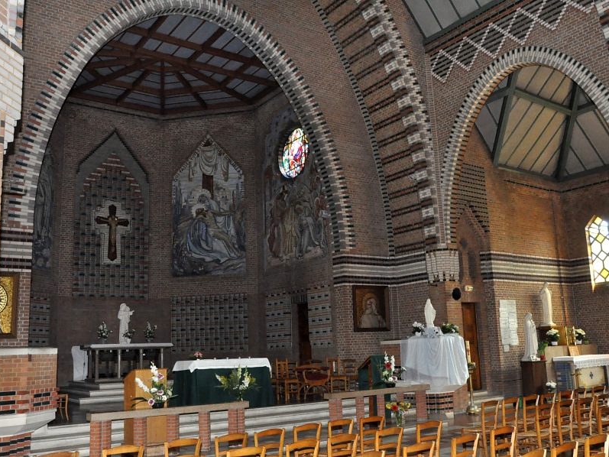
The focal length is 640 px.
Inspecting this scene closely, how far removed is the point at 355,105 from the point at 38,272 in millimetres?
10637

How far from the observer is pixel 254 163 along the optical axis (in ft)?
73.0

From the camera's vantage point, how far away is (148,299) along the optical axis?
70.7 feet

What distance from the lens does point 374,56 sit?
54.8 feet

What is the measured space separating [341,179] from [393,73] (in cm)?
301

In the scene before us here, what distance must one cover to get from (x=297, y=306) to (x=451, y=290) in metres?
5.36

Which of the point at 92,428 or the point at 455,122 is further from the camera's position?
the point at 455,122

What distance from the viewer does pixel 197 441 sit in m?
6.18

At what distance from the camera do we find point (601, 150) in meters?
19.9

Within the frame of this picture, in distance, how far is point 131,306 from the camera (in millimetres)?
21238

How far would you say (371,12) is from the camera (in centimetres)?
1616

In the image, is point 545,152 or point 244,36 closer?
point 244,36

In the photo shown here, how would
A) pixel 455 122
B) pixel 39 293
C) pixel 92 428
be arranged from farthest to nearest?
pixel 39 293 → pixel 455 122 → pixel 92 428

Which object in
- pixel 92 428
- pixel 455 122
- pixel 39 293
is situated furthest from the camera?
pixel 39 293

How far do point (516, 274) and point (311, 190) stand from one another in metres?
6.66

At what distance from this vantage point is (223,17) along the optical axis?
15.7 meters

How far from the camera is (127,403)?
35.1 ft

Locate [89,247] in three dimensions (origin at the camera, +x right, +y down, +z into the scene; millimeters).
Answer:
(-7015, 610, 20848)

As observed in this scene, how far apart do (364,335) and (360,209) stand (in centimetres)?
332

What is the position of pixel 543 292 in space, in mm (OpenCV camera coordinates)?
(7208, 1923, 19293)

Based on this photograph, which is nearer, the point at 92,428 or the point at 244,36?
the point at 92,428

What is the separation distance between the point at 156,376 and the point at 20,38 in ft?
18.0

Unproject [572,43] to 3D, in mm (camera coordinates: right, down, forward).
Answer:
(5645, -3900, 13473)
